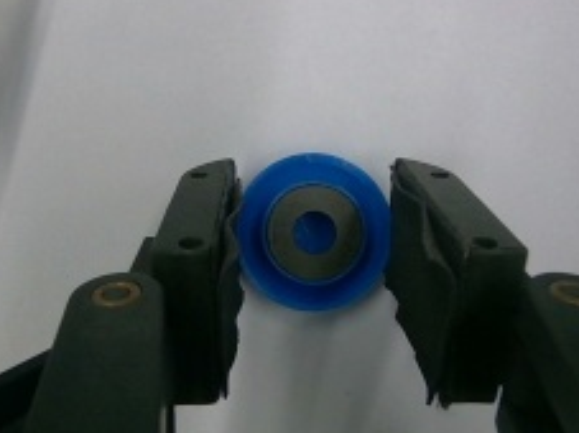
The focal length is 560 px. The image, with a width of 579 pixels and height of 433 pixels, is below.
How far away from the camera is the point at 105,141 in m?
0.111

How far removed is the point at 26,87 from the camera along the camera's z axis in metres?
0.111

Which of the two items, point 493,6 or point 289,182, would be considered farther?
point 493,6

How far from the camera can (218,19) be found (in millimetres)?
114

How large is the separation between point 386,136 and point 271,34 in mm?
31

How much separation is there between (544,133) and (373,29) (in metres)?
0.041

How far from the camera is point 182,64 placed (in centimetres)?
11.2

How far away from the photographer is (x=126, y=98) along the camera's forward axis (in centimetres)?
11.1

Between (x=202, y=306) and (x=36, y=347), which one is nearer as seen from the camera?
(x=202, y=306)

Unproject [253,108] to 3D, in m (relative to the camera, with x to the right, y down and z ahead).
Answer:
(-0.007, -0.022, 0.112)

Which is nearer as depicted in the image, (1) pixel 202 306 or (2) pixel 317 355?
(1) pixel 202 306

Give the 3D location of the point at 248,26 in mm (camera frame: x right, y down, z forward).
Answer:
(-8, -39, 114)

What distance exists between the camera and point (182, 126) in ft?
0.366

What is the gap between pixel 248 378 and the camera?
0.108 m

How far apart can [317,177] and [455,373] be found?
42 mm

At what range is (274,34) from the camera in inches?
4.48
